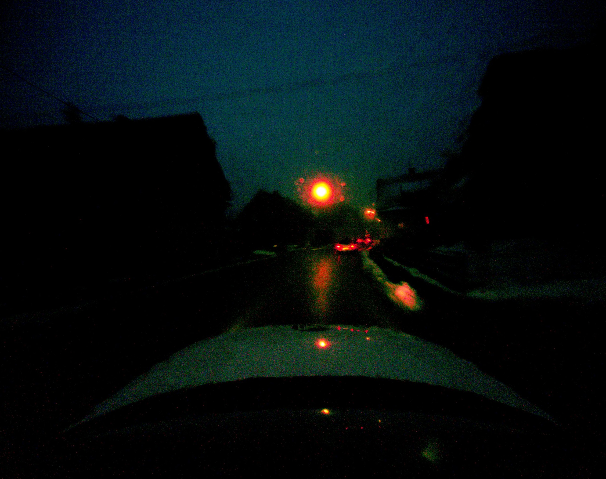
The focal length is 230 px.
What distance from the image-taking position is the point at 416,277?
7957mm

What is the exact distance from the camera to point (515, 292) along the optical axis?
4.84 metres

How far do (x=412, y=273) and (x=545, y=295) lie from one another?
13.1 feet

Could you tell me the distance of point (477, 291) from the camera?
5.14 m

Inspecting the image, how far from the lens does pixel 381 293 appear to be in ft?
20.1

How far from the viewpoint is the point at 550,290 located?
4853mm

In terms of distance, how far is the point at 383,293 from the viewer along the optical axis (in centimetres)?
587

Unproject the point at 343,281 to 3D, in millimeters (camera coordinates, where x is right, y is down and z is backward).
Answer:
(1306, 1539, -8276)

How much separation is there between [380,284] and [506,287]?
112 inches

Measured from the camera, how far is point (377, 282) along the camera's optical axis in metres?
7.26

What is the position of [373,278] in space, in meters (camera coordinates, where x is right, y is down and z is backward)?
(2.33, 1.40, -7.94)

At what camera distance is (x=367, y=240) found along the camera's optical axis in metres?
32.7

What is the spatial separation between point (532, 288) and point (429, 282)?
2.34 m

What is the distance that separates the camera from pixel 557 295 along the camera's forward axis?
4.76 metres

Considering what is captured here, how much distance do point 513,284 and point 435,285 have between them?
5.72 ft

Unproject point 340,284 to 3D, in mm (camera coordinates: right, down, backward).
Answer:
(1119, 1531, -7558)
